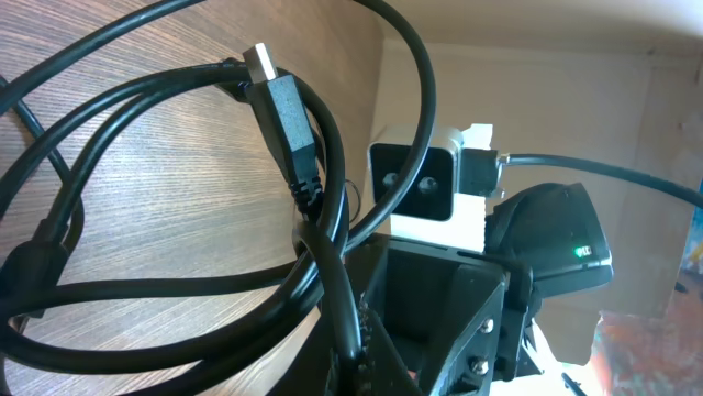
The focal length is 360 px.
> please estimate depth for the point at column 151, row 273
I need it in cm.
About 27.6 centimetres.
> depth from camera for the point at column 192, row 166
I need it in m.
Close to 0.304 metres.
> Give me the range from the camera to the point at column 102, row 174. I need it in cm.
Its depth is about 22.3 centimetres.
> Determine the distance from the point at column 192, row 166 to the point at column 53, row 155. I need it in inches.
The distance is about 4.6 inches.
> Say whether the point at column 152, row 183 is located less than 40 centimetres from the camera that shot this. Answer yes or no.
Yes.
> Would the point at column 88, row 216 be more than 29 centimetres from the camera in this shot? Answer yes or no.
No.
